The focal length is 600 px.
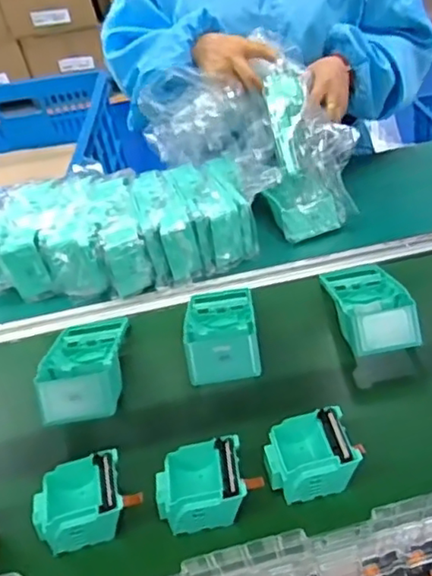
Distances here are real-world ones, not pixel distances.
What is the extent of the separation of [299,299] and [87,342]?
28.1 cm

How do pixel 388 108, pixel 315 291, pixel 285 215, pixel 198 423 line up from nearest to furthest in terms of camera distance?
1. pixel 198 423
2. pixel 315 291
3. pixel 285 215
4. pixel 388 108

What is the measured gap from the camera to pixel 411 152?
3.799ft

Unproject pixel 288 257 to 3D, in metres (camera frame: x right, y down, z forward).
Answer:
(0.112, -0.042, 0.925)

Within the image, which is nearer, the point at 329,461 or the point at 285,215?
the point at 329,461

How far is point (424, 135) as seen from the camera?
271.9 centimetres

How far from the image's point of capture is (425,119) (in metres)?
2.643

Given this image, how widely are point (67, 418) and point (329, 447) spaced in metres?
0.281

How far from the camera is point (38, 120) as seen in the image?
1862 mm

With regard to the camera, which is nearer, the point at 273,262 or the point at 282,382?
the point at 282,382

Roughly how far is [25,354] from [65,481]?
0.265 metres

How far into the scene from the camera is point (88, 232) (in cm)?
84.3

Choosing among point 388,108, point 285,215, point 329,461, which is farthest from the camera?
point 388,108

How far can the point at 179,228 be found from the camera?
32.58 inches

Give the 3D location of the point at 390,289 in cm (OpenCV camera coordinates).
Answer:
(22.0, 0.3, 74.4)

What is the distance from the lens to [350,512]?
1.743 feet

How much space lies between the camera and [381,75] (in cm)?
101.7

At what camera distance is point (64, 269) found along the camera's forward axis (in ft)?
2.811

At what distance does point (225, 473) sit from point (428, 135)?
250.5 cm

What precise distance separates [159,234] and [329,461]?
0.419 metres

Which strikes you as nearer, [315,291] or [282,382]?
[282,382]

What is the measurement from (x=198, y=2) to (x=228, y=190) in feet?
1.138

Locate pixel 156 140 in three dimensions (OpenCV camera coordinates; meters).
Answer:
(-0.090, -0.229, 1.049)
